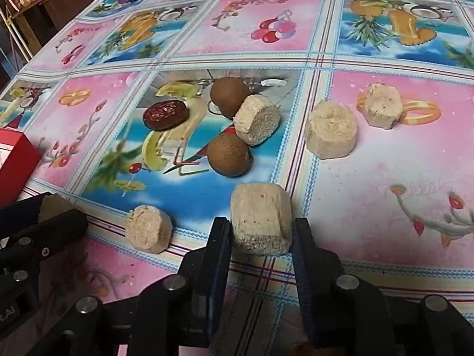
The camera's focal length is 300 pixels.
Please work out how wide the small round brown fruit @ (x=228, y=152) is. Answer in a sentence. The span of the small round brown fruit @ (x=228, y=152) from edge to edge is 0.9in.
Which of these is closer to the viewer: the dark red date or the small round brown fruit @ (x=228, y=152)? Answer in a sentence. Looking at the dark red date and the small round brown fruit @ (x=228, y=152), the camera sits closer to the small round brown fruit.
